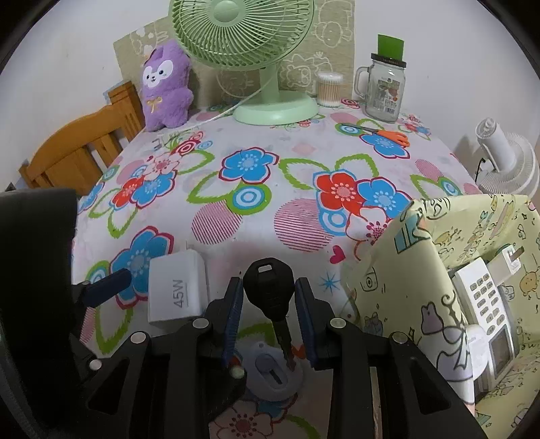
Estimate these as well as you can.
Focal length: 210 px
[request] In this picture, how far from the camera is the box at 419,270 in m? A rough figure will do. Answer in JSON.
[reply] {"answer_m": 0.06}
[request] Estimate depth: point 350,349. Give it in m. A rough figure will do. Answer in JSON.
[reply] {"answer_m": 0.06}
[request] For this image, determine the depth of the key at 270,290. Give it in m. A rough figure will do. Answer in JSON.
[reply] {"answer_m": 0.12}
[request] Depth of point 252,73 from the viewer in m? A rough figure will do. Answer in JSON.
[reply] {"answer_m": 0.38}
